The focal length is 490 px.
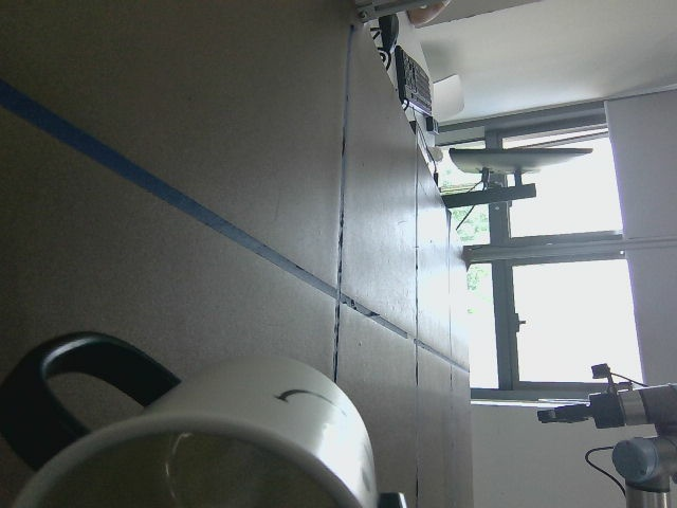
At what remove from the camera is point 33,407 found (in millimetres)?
114

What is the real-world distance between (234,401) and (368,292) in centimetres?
50.3

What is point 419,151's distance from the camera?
0.991 m

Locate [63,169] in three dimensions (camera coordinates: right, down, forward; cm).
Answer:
(-12.0, -3.8, 21.4)

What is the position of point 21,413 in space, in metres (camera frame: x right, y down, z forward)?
(-0.074, 0.036, 0.114)

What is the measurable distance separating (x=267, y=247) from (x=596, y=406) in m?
0.846

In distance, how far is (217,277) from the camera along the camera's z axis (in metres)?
0.315

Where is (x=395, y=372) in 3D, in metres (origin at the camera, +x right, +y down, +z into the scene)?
(0.081, 0.166, 0.708)

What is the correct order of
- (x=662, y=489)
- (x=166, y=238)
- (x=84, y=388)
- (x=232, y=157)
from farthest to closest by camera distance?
(x=662, y=489)
(x=232, y=157)
(x=166, y=238)
(x=84, y=388)

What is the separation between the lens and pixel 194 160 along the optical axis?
30.1 cm

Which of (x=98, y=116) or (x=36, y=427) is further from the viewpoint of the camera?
(x=98, y=116)

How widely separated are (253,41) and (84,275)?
24.2cm

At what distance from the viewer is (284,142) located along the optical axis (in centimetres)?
41.9

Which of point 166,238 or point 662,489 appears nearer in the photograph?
point 166,238

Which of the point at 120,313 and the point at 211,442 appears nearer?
the point at 211,442

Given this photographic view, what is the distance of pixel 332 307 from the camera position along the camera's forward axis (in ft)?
1.632

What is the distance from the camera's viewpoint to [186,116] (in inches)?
11.70

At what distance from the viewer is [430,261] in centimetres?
102.1

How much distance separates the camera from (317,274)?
18.43 inches

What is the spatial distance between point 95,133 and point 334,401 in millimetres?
175

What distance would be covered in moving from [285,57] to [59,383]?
329 millimetres

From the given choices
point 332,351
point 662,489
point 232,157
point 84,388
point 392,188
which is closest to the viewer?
point 84,388

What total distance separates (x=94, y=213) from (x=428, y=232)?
0.872m
